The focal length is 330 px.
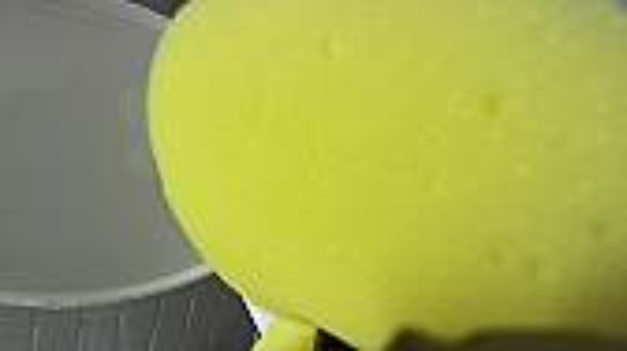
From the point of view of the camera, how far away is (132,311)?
745 millimetres

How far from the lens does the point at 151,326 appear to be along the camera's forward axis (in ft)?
2.583

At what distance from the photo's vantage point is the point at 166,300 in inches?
30.94

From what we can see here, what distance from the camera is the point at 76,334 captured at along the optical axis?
68.9 centimetres

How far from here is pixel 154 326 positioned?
2.601 ft

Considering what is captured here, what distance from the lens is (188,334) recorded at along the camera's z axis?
86.3 cm
